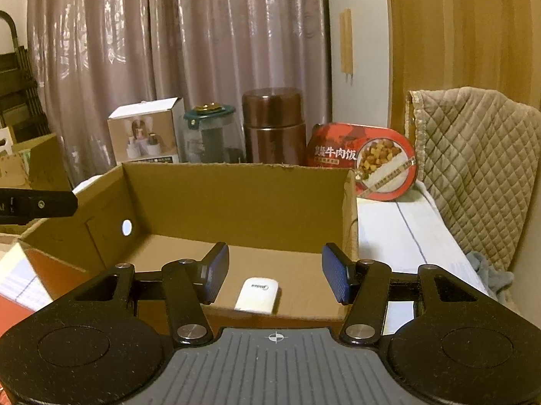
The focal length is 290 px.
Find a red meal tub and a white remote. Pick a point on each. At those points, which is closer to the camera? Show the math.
Red meal tub: pixel (364, 160), depth ≈ 49.1 cm
White remote: pixel (257, 295), depth ≈ 30.6 cm
Compare the depths: 30.6 < 49.1
Closer to the camera: white remote
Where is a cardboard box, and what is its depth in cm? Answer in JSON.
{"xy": [237, 198], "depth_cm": 36.7}
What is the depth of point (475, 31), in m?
0.47
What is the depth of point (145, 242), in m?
0.42
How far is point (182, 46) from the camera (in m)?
1.24
